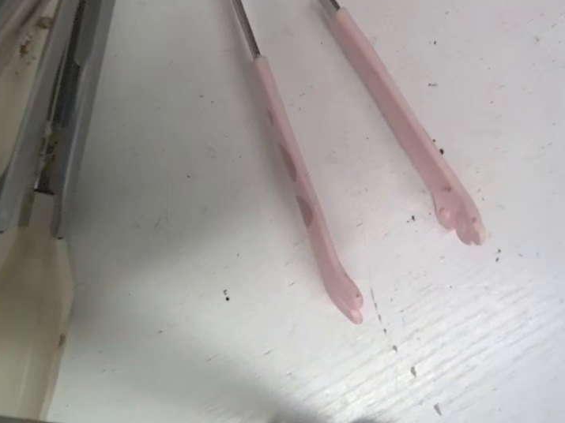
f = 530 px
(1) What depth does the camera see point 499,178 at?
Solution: 0.218 m.
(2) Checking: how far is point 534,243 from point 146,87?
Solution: 0.170 m.
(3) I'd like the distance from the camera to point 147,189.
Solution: 0.208 m.
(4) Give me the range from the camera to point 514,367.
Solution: 0.222 m.
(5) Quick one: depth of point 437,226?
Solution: 0.217 m.
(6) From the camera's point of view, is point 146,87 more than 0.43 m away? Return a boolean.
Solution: False
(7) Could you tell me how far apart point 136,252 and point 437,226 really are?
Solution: 0.121 m.
